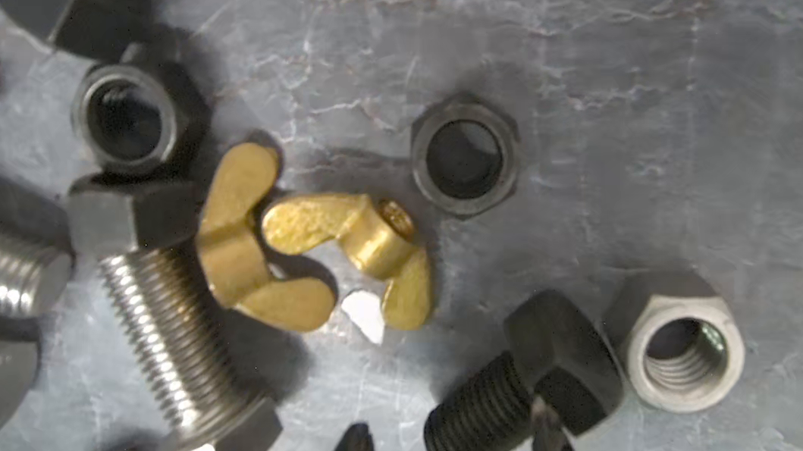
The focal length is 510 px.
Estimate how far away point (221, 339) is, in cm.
11.2
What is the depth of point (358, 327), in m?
0.118
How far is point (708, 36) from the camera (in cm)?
10.2
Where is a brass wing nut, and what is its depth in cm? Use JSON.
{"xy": [372, 230], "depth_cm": 9.9}
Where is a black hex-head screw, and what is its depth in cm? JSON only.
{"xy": [468, 436], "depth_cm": 10.6}
